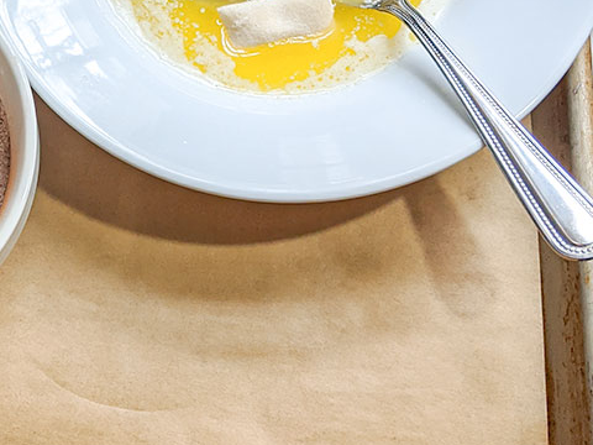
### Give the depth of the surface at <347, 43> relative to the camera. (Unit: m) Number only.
0.66

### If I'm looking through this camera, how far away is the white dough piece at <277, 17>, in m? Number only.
0.65

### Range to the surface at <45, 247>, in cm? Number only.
64

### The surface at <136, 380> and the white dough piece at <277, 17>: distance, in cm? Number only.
15

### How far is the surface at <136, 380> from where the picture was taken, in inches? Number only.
25

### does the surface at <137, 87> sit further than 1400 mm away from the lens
No

